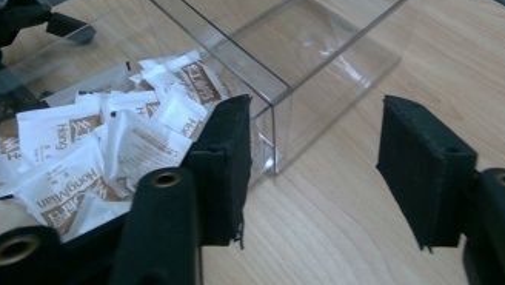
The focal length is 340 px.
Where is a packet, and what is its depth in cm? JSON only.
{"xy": [148, 148], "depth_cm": 22.1}
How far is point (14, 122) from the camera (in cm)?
25.2
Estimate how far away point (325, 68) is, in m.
0.219
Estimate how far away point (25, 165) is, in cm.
21.5
